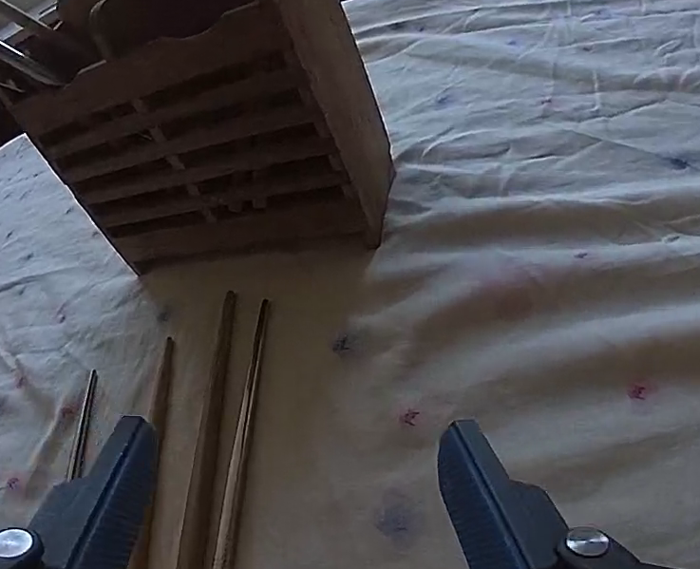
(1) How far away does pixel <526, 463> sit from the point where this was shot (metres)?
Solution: 0.164m
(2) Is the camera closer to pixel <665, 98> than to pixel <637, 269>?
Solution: no
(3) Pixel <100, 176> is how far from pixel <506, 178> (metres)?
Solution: 0.189m
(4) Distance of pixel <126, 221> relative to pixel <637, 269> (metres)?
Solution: 0.231m
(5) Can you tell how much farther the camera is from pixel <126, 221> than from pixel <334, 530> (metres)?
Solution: 0.105m
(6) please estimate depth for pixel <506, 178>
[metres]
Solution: 0.255m
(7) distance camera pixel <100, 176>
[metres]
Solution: 0.256m
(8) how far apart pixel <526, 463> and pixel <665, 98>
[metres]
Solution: 0.204m
